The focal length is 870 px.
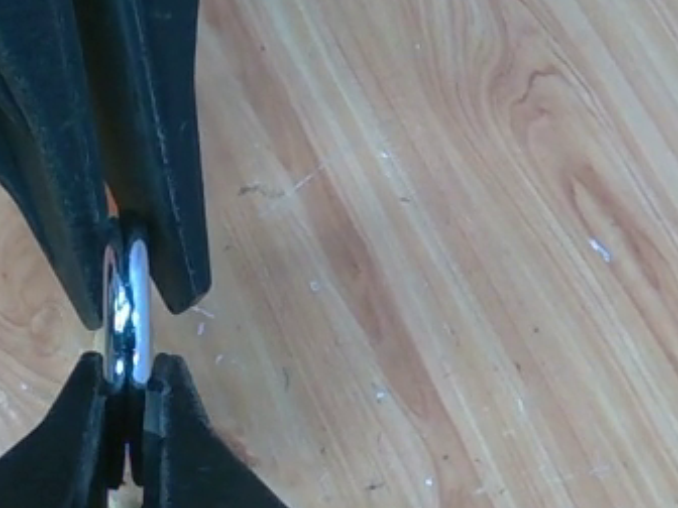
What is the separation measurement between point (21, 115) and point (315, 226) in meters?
0.167

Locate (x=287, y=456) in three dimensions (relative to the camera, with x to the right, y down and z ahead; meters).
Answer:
(-0.016, 0.060, 0.259)

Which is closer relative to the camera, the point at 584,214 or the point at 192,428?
the point at 192,428

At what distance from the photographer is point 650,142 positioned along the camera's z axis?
345 mm

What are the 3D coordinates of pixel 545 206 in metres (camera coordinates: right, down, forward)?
(0.070, -0.016, 0.321)

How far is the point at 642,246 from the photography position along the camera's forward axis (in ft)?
1.069

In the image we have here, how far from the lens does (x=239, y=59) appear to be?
30.8 centimetres

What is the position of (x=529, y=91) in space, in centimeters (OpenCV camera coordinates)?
(6.8, -6.0, 33.8)

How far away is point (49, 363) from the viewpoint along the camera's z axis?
248 mm

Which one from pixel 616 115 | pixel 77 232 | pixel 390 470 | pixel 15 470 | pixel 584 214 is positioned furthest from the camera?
pixel 616 115

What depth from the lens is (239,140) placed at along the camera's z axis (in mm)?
295

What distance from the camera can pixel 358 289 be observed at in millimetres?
287

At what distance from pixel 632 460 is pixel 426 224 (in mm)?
98

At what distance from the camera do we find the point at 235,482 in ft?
0.292

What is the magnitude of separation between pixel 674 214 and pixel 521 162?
0.058 metres

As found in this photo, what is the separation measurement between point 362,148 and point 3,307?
134 millimetres

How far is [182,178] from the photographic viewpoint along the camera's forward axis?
0.440 feet

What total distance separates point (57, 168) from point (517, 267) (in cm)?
21.0

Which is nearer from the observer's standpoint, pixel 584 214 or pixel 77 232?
pixel 77 232

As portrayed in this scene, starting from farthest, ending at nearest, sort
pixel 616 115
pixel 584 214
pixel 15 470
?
pixel 616 115 > pixel 584 214 > pixel 15 470

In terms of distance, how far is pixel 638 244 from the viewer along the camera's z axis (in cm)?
32.5

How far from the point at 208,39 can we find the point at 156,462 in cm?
23.8

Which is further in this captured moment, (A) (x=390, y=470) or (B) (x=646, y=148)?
(B) (x=646, y=148)
